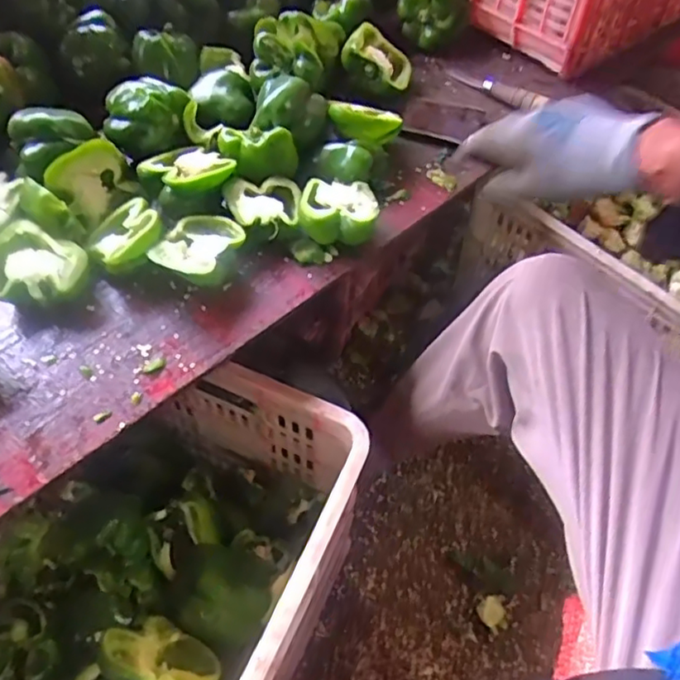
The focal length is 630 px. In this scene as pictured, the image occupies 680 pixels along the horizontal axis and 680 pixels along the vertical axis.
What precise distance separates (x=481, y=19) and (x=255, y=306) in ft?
1.909

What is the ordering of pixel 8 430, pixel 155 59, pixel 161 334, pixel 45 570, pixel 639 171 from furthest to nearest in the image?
pixel 155 59, pixel 45 570, pixel 161 334, pixel 8 430, pixel 639 171

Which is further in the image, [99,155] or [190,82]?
[190,82]

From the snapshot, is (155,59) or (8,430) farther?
(155,59)

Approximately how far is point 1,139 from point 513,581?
0.809 m

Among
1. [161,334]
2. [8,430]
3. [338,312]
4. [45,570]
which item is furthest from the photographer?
[338,312]

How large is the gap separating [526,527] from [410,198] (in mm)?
482

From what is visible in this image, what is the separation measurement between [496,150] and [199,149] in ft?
1.140

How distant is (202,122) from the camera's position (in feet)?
2.516

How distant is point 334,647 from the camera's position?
754 mm

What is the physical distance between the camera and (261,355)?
1.020 meters

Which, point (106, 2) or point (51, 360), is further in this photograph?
point (106, 2)

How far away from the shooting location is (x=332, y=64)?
2.696 ft

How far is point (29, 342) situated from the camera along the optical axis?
596 mm

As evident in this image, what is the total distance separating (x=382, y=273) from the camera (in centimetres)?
100.4

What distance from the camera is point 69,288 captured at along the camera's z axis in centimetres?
59.1

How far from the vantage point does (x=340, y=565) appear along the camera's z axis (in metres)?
0.809

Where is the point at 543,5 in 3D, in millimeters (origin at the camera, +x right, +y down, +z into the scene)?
(274, -451, 842)

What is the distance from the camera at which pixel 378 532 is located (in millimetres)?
840

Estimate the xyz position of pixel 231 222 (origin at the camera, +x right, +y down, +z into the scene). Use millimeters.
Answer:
(-112, -121, 645)

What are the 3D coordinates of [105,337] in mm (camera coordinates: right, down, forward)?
(-224, -3, 598)

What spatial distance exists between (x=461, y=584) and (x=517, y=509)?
0.477ft

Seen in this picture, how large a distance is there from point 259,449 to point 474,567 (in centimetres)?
32.7
